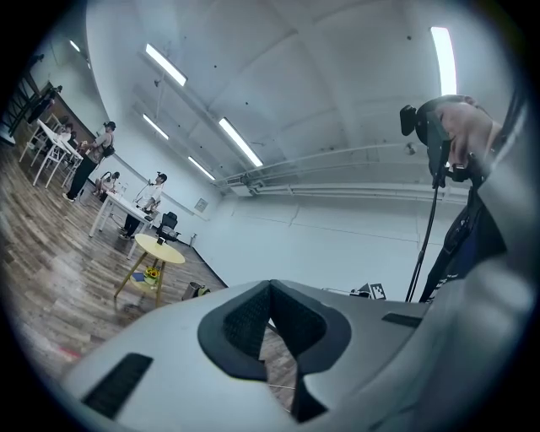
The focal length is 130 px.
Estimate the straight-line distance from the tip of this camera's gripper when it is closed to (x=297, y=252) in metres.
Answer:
3.13

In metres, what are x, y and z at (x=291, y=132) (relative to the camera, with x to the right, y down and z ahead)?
(0.540, -2.258, 3.055)

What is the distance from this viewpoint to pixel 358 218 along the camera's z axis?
2.64m

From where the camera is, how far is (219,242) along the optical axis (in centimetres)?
506.4

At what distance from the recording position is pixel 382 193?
6.623ft

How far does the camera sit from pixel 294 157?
12.374 feet

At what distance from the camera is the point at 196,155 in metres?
4.76

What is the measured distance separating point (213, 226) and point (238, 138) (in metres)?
4.84

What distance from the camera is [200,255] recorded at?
5.45 metres

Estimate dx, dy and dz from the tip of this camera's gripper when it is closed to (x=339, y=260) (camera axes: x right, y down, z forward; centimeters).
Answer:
(143.2, 90.0, 231.0)

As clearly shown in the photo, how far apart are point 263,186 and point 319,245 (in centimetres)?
250.0

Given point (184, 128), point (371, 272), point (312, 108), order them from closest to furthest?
point (371, 272) → point (312, 108) → point (184, 128)

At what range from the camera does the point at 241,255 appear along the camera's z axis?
400.3cm

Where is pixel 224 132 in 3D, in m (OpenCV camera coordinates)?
(-1.482, -2.654, 3.483)

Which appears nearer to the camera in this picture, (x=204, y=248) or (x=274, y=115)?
(x=274, y=115)

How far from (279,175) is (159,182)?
3.50m

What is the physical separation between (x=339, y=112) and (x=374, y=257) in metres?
3.16

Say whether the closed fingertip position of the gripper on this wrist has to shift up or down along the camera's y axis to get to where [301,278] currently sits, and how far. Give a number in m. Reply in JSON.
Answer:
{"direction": "down", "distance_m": 1.376}

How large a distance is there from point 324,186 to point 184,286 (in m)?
3.85

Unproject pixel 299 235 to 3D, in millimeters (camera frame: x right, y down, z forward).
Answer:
(746, 539, 3262)

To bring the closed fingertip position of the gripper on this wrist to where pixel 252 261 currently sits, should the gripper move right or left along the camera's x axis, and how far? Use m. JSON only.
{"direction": "left", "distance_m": 0.566}

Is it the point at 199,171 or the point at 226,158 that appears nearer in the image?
the point at 226,158

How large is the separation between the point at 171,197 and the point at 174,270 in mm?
4427

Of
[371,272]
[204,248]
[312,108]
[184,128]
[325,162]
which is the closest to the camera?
[371,272]

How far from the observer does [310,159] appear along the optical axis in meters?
3.53

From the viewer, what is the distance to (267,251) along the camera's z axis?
11.565 feet

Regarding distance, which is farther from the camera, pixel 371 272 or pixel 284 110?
pixel 284 110
